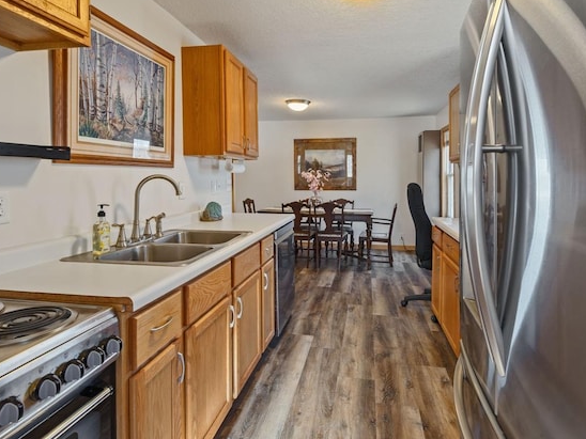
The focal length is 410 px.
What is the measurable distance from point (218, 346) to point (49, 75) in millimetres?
1292

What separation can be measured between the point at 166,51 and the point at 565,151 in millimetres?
2505

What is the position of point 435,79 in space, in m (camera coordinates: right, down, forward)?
(1.50, -1.47, 4.26)

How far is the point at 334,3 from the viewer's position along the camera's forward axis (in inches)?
98.4

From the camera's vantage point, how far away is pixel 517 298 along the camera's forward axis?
2.49 feet

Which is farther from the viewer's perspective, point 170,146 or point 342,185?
point 342,185

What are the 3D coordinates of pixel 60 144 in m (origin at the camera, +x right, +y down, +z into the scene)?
(-0.95, -0.31, 1.71)

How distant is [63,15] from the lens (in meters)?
1.29

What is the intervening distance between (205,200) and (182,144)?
56 cm

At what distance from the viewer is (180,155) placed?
111 inches

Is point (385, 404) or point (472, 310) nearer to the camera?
point (472, 310)

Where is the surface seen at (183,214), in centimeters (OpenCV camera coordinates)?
(-75, -4, 285)

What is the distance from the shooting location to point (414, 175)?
666cm

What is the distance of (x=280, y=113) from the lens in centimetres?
645

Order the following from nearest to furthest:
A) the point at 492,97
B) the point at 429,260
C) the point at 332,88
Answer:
the point at 492,97
the point at 429,260
the point at 332,88

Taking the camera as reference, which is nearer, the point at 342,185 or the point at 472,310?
the point at 472,310

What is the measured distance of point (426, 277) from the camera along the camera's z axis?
4.93 metres

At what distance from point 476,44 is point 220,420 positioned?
175 centimetres

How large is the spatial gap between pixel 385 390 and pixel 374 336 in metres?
0.79

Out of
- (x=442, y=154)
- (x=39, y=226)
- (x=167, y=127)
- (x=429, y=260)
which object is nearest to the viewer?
(x=39, y=226)

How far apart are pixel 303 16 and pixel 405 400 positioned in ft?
7.97

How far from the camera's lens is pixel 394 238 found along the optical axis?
6841mm

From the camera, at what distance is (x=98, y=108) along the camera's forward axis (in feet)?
6.38
